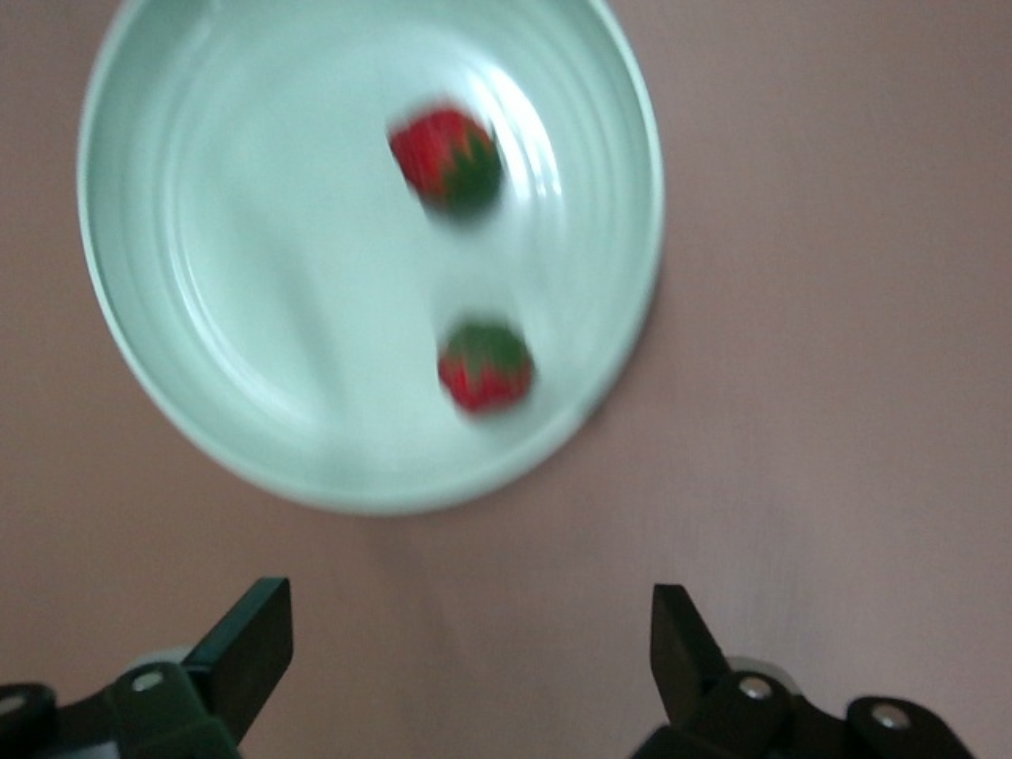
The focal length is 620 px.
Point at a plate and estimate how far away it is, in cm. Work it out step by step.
Location: (282, 291)
Opposite edges: (87, 257), (658, 257)
Size in the image = 658 - 87 = 571 px
True size ≈ 19.5 cm
Distance from the camera = focal length × true size / size in the image = 620 × 19.5 / 571 = 21.2 cm
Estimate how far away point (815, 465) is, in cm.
21.3
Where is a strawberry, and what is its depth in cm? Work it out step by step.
Location: (486, 367)
Opposite edges: (457, 327), (513, 404)
Size in the image = √((513 - 457)² + (404 - 327)²) = 95 px
True size ≈ 3.3 cm
Distance from the camera = focal length × true size / size in the image = 620 × 3.3 / 95 = 21.5 cm
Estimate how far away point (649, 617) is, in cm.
23.1
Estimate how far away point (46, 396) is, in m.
0.254
